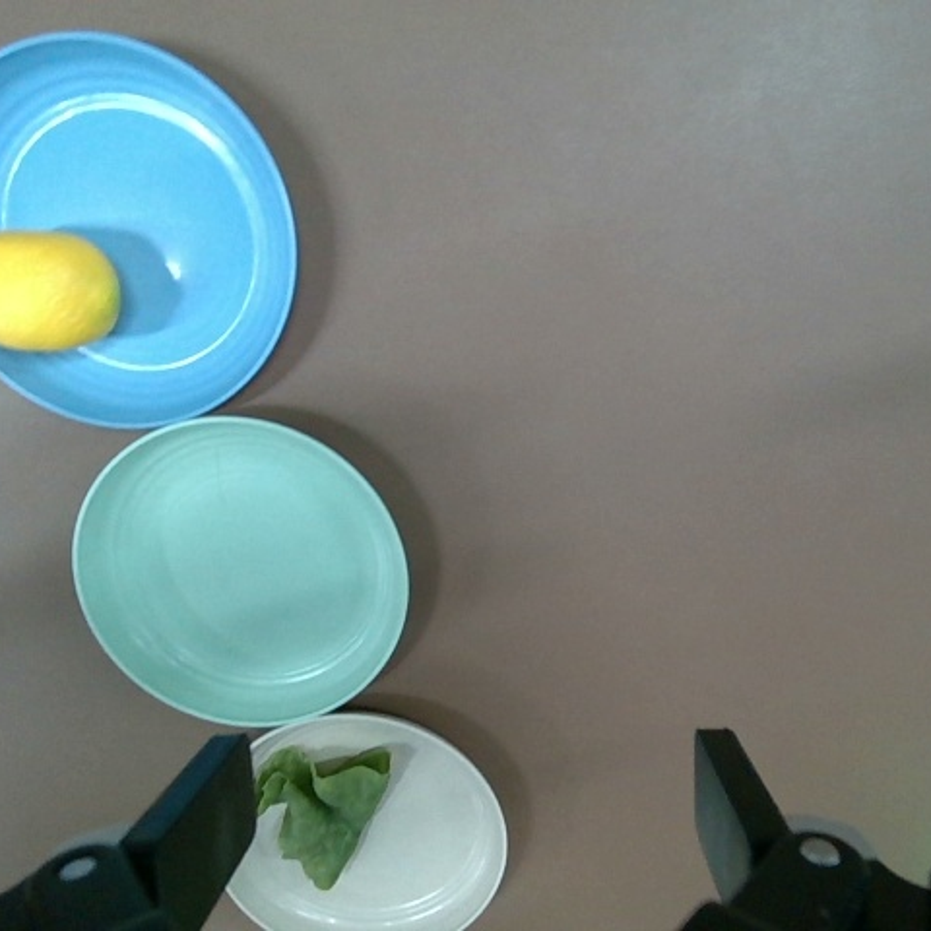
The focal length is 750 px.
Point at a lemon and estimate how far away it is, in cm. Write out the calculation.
Position in the image: (32, 289)
Edges: (33, 229), (33, 352)
Size in the image = 352 - 229 = 123 px
True size ≈ 6.3 cm
Distance = focal length * true size / size in the image = 750 * 6.3 / 123 = 38.4 cm
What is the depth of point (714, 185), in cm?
40.4
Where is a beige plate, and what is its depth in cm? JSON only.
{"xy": [441, 838], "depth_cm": 50.8}
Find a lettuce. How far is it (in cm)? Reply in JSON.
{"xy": [322, 807], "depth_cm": 48.4}
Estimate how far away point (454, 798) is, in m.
0.498
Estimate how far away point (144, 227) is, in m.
0.409
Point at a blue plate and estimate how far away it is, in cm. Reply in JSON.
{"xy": [183, 194], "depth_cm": 40.3}
